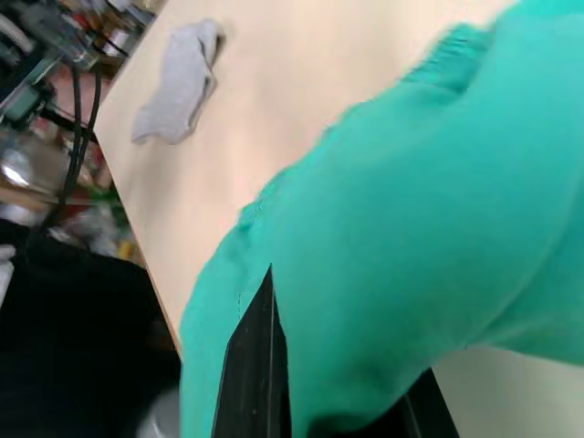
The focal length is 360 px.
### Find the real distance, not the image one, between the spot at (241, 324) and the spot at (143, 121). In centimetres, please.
I get 45.6 centimetres.

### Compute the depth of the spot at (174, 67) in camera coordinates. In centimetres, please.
Looks like 45.5 centimetres.

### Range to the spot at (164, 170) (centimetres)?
It's about 38.8 centimetres away.

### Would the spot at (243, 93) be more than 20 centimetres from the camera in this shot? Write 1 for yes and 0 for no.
1

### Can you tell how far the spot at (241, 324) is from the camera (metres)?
About 0.069 metres.

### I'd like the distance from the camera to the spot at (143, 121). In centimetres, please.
Maybe 46.2 centimetres.

